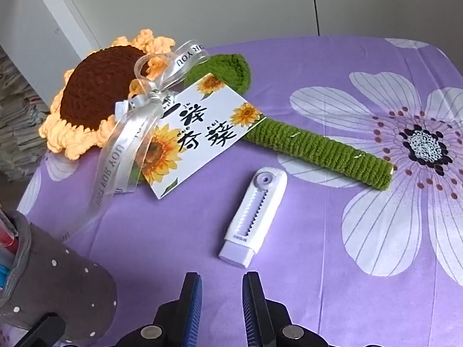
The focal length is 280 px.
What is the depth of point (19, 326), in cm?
12.2
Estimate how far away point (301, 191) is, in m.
0.199
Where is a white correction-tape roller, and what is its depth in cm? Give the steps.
Location: (249, 227)
Opposite edges: (238, 208), (270, 223)
Size in pixels = sqrt((270 - 238)^2 + (223 - 208)^2) = 35 px
Real size: about 2.4 cm
Distance from the camera = focal length * real size / size in pixels = 280 * 2.4 / 35 = 19.2 cm
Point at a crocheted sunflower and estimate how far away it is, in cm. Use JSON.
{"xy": [81, 120], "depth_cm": 26.9}
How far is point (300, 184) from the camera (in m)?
0.202
